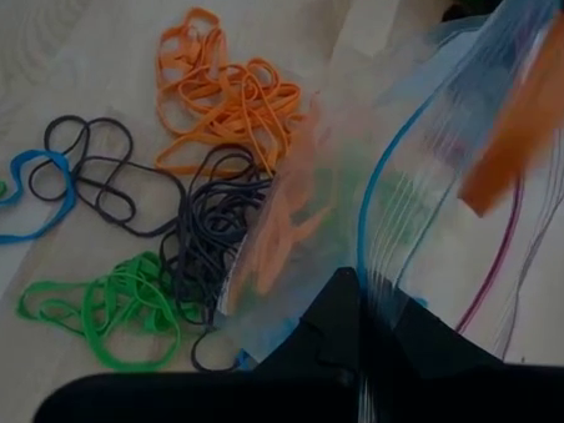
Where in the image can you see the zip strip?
(382, 282)

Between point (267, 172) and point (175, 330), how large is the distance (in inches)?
4.85

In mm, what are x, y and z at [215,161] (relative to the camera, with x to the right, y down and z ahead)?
(-47, -35, 294)

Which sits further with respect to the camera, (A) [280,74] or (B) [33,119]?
(A) [280,74]

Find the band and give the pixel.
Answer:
(539,101)

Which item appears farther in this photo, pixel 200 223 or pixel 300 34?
pixel 300 34

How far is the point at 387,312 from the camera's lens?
0.074 metres

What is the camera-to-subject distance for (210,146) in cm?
29.6

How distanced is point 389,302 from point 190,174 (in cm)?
23.0

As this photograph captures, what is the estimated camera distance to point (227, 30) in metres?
0.320

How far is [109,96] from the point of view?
28.2cm

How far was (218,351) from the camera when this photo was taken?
10.43 inches

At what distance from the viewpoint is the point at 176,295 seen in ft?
0.829

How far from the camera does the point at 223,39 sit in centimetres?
31.6

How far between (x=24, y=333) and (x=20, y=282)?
0.094 ft

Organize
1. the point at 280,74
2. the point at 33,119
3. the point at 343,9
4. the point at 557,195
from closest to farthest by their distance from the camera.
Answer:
the point at 33,119 → the point at 280,74 → the point at 343,9 → the point at 557,195

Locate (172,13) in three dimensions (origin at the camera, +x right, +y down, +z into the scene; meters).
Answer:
(-0.081, -0.148, 0.310)

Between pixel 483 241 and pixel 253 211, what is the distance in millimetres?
214

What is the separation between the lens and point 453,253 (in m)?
0.340
